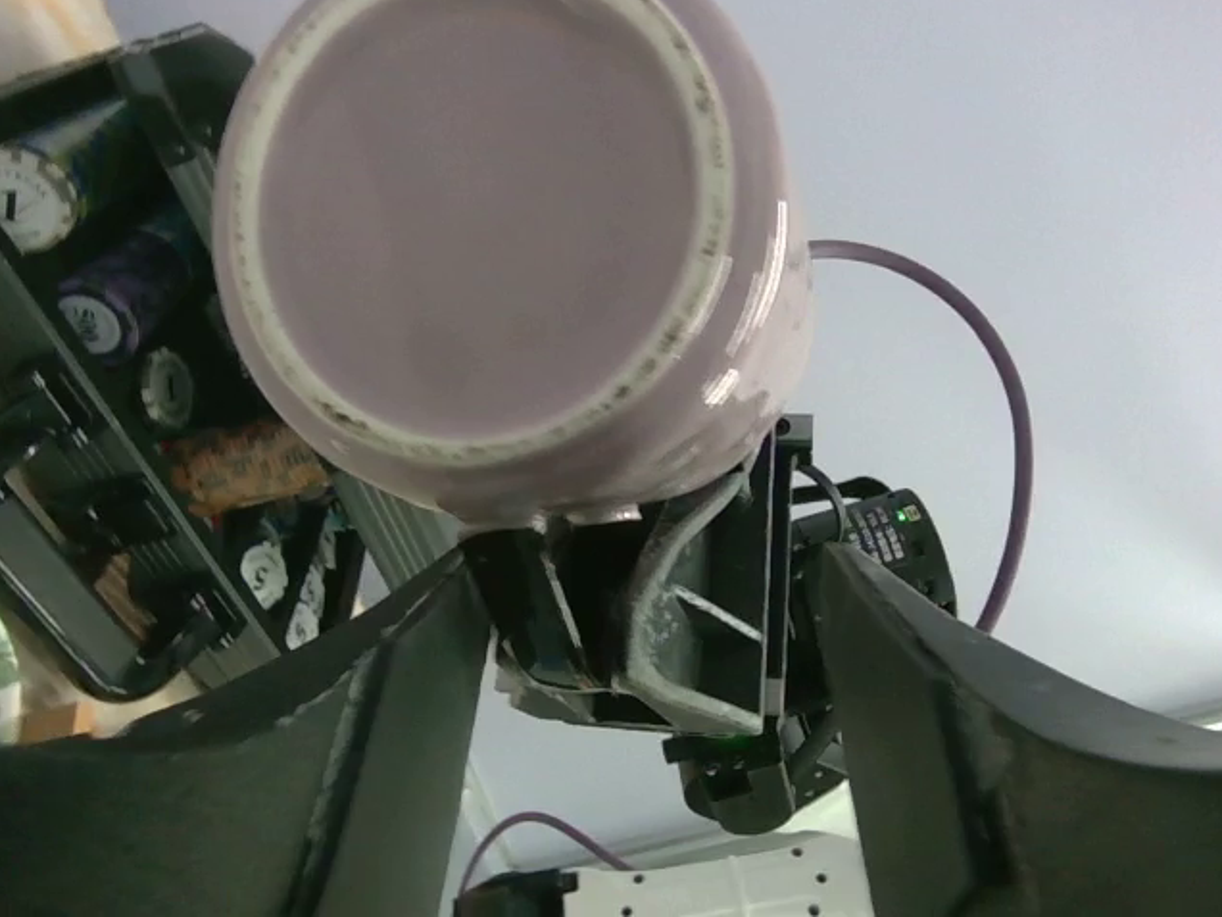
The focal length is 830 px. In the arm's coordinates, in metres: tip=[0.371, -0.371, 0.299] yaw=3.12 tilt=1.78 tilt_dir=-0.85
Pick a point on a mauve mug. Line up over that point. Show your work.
Mauve mug: pixel (513, 264)
Spot straight below the gripper: (579, 587)
Gap right in the picture ≈ -0.052 m
Gap up in the picture ≈ -0.030 m (as if seen from straight overhead; perspective puts the point's pixel above the landing spot)
Picture right, in the arm's axes = (cos(yaw), sin(yaw)) = (cos(3.12), sin(3.12)) = (-1.000, 0.022)
Picture up, in the arm's axes = (-sin(yaw), cos(yaw)) = (-0.022, -1.000)
Move = gap right × picture right + gap up × picture up = -0.052 × (-1.000, 0.022) + (-0.030) × (-0.022, -1.000) = (0.053, 0.029) m
Goal = tip + move = (0.371, -0.371) + (0.053, 0.029) = (0.424, -0.342) m
Length of the move = √(0.053² + 0.029²) = 0.060 m
Lined up before the move (within 0.02 m)? 0.060 ≥ 0.02, so no
